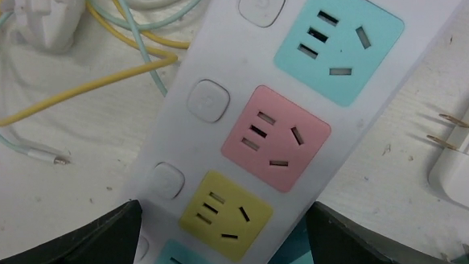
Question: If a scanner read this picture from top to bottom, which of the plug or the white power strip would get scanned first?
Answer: The white power strip

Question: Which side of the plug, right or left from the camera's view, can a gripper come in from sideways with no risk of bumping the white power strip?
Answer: Right

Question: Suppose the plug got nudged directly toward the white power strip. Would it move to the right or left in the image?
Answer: Left

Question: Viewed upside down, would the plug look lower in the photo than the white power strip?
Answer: No

